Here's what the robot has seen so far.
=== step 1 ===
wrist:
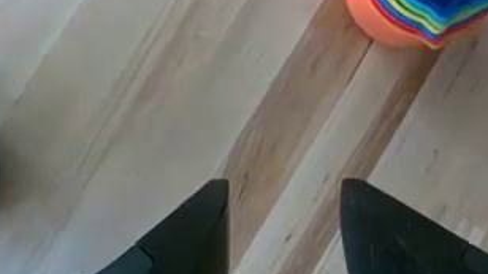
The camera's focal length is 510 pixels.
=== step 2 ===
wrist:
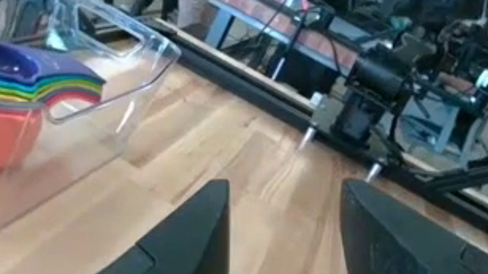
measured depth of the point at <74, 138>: 469 mm
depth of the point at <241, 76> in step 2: 824 mm
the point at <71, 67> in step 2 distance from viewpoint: 409 mm
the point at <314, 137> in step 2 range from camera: 764 mm
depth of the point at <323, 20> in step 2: 1857 mm
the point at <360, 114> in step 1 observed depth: 346 mm
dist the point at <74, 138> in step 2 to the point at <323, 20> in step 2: 1520 mm
